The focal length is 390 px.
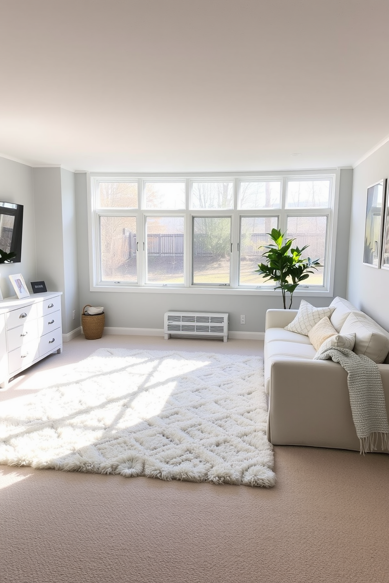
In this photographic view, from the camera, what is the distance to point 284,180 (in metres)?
5.55

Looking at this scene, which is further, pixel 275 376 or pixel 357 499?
pixel 275 376

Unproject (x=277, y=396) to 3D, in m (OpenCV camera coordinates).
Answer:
(0.60, 0.76, 2.84)

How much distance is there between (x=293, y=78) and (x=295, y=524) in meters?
2.54

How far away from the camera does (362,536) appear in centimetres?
199

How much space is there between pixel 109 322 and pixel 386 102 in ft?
15.4

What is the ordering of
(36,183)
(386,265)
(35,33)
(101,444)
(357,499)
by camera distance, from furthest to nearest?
(36,183) > (386,265) > (101,444) > (357,499) > (35,33)

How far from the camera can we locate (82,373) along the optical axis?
4289mm

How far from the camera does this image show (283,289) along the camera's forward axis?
5.13 metres

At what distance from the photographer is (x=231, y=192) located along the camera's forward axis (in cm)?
578

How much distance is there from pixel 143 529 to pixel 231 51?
8.29 ft

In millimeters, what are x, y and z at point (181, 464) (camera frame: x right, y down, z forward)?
(-86, 1133, 2549)

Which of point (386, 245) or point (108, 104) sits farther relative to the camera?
point (386, 245)

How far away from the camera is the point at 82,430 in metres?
3.01

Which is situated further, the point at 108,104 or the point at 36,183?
the point at 36,183

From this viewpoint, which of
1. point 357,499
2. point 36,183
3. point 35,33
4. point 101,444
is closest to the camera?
point 35,33

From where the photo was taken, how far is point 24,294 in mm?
4699

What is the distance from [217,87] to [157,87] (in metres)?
0.38

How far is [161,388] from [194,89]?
2.66 m

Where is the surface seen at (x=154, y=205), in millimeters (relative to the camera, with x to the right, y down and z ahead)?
(-614, -1308, 5961)

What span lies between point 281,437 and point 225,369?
1621 mm

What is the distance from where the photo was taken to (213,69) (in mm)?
2250

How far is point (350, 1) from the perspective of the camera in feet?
5.23
